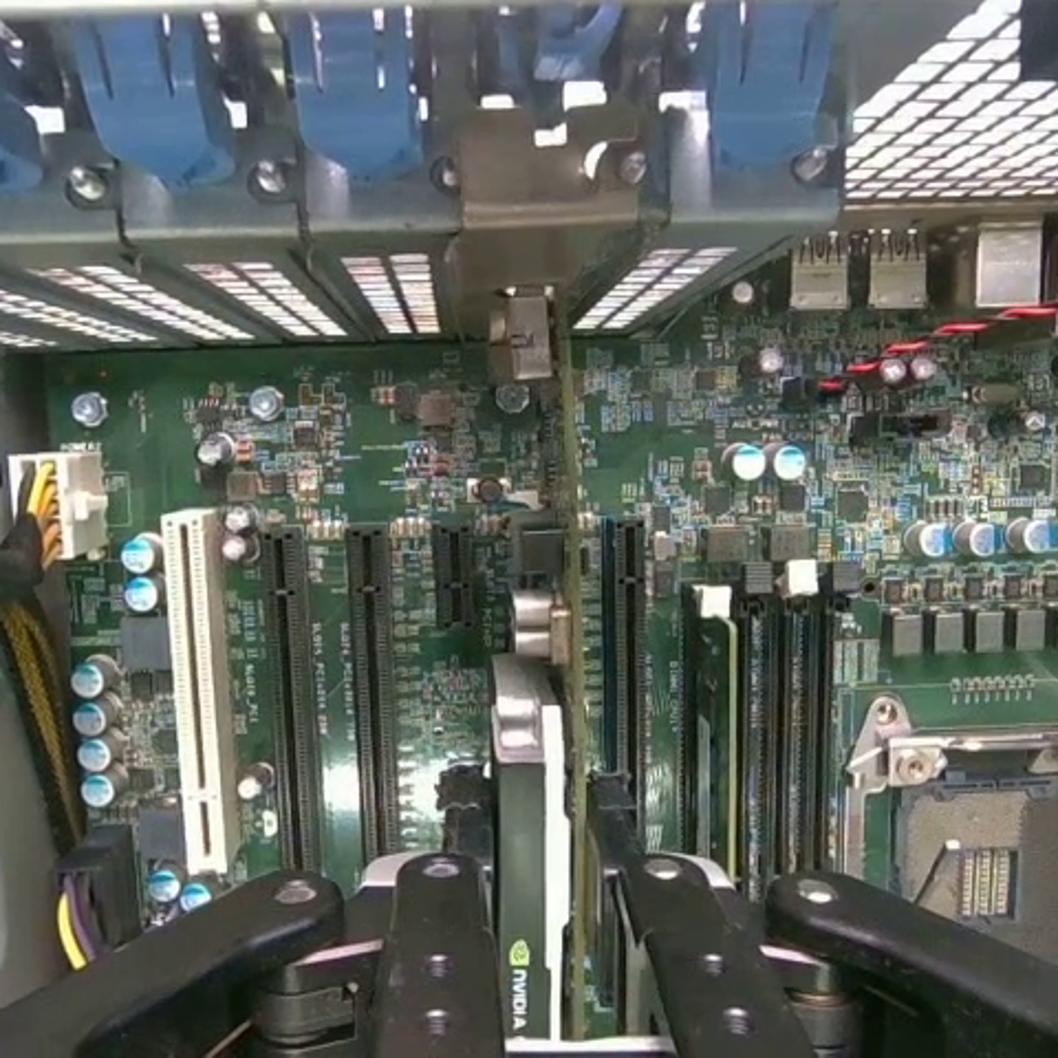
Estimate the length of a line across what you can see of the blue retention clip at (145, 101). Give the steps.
Physical size ≈ 1.2 cm
Edge pixels: (93, 116), (214, 82)
Size in pixels = √((214 − 93)² + (116 − 82)²) = 126 px
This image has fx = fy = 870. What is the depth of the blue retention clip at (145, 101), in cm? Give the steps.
Depth = focal length × physical size ÷ size in pixels = 870 × 1.2 ÷ 126 = 8.3 cm
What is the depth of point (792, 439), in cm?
21.2
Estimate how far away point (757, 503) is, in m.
0.21
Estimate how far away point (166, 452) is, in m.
0.21
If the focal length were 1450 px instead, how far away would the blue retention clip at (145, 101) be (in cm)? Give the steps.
Depth = focal length × physical size ÷ size in pixels = 1450 × 1.2 ÷ 126 = 13.8 cm
